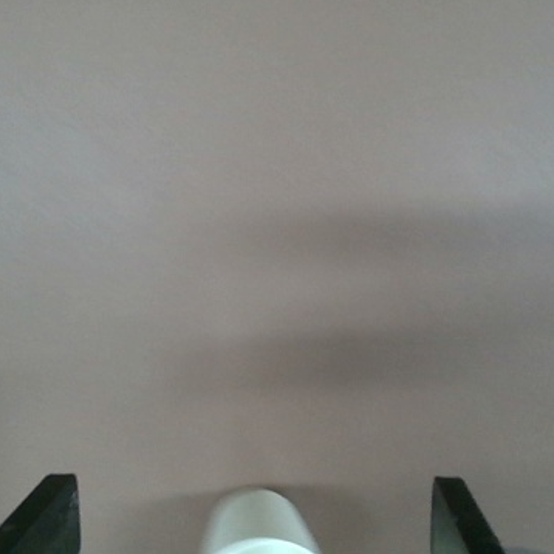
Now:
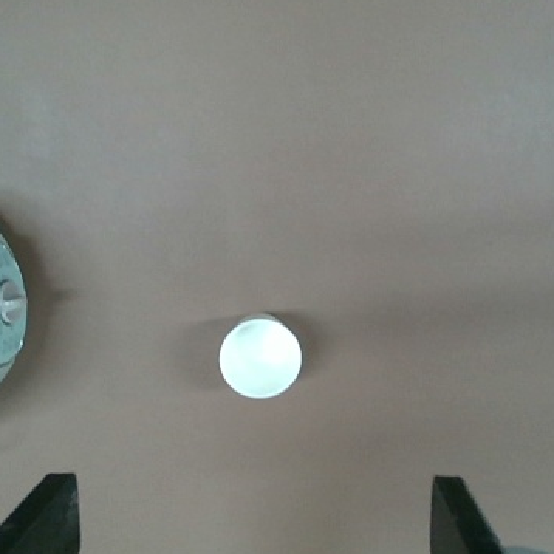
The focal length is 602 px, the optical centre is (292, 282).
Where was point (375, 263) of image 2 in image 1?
[447, 412]
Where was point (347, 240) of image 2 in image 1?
[407, 376]
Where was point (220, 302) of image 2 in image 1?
[200, 468]
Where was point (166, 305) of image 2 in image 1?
[110, 471]
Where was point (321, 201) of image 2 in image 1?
[370, 314]
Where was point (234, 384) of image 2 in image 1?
out of view
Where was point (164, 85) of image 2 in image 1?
[126, 115]
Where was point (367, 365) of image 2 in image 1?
out of view
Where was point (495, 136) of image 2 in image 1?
out of view
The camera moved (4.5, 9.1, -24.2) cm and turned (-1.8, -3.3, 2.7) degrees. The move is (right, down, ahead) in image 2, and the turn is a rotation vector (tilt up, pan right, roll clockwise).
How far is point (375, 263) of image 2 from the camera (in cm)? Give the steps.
Same point in image 1: (447, 412)
Lens distortion: small
With the camera's turn undone = (447, 412) rotated by (1.8, 3.3, -2.7) degrees = (489, 386)
Parallax in y = 386 − 263 = 123 px
Pixels from centre = 386 − 282 = 104 px
Depth = (focal length × move down − pixels from centre × move ahead) / parallax = (602 × 9.1 − 104 × (-24.2)) / 123 = (5478.2 − (-2516.8)) / 123 = 7995 / 123 = 65.0 cm
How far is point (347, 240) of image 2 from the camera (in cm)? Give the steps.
Same point in image 1: (407, 376)
Lens distortion: small
With the camera's turn undone = (407, 376) rotated by (1.8, 3.3, -2.7) degrees = (447, 351)
Parallax in y = 351 − 240 = 111 px
Pixels from centre = 351 − 282 = 69 px
Depth = (focal length × move down − pixels from centre × move ahead) / parallax = (602 × 9.1 − 69 × (-24.2)) / 111 = (5478.2 − (-1669.8)) / 111 = 7148 / 111 = 64.4 cm
